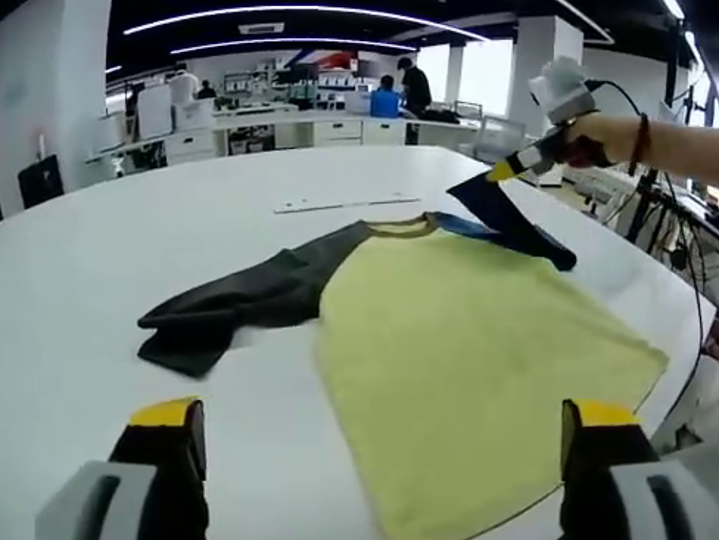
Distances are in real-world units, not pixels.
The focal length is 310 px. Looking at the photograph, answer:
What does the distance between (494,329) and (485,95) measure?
5906 mm

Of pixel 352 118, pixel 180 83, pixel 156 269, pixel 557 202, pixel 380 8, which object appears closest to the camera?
pixel 156 269

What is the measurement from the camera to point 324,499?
0.523ft

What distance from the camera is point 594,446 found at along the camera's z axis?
59mm

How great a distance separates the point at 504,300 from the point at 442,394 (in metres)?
0.162

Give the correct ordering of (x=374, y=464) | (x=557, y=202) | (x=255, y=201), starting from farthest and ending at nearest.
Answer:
(x=557, y=202)
(x=255, y=201)
(x=374, y=464)

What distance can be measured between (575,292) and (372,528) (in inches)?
15.08

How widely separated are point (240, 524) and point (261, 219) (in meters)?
0.465

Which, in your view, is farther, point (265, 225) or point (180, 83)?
point (180, 83)

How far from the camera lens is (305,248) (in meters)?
0.420

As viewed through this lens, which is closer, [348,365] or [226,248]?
[348,365]

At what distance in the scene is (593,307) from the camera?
327 millimetres

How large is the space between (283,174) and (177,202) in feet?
0.920

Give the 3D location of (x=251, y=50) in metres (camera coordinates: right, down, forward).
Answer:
(-2.445, -4.750, 5.262)

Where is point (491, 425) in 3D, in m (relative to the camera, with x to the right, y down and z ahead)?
(0.101, 0.121, 0.204)

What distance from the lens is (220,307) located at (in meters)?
0.288

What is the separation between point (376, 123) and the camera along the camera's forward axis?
2366 millimetres

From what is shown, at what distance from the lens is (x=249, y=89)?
557.5 centimetres

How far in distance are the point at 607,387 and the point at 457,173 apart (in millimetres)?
761

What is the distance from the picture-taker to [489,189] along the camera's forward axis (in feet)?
1.288

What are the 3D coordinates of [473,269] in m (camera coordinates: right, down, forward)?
(0.150, -0.001, 0.392)

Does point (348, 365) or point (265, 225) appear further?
point (265, 225)

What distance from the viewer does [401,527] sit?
0.141m
